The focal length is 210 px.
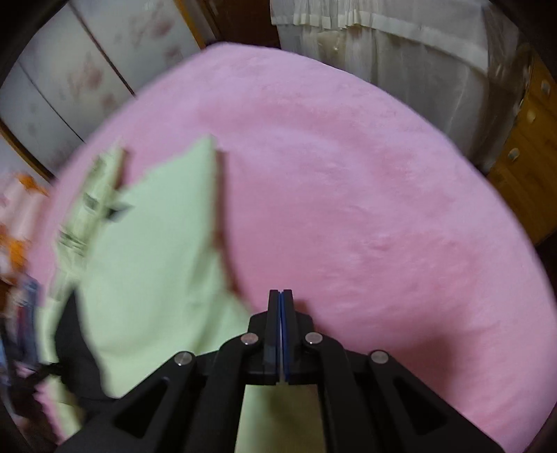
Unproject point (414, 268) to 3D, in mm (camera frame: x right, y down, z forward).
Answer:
(93, 20, 127)

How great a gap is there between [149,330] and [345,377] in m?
0.157

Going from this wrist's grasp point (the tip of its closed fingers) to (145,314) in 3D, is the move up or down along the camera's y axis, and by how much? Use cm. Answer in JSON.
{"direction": "down", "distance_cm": 2.7}

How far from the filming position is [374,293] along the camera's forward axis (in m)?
0.123

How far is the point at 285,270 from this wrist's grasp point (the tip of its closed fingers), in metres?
0.021

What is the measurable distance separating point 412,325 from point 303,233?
0.100 metres

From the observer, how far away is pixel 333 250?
14.3 centimetres

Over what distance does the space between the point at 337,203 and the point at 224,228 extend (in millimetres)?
94

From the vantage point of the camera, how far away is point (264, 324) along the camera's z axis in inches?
3.68

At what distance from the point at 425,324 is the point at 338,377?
0.306 ft

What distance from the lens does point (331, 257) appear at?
0.140 m

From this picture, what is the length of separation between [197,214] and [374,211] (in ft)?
0.476

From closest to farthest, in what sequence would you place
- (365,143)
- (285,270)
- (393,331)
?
(393,331)
(285,270)
(365,143)

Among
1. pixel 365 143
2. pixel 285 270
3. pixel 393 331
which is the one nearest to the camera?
pixel 393 331

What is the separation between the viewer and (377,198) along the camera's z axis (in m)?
0.158

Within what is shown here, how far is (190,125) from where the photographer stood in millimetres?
293

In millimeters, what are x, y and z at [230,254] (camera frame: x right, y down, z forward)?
(-38, 12, 161)

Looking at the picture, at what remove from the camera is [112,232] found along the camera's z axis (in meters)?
0.203

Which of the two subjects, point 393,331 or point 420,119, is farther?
point 420,119

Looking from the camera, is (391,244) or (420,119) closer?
(391,244)

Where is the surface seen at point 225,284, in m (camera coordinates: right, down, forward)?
(-0.039, 0.032, 0.145)

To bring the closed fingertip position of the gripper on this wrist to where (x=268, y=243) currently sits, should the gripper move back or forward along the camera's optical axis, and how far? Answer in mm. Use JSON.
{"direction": "forward", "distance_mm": 29}

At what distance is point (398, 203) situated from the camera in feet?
0.502

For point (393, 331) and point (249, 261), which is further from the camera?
point (249, 261)

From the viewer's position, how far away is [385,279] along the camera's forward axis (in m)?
0.127

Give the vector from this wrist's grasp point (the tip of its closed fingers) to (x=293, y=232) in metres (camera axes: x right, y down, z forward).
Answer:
(0.008, -0.042, 0.028)

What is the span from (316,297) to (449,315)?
0.098 meters
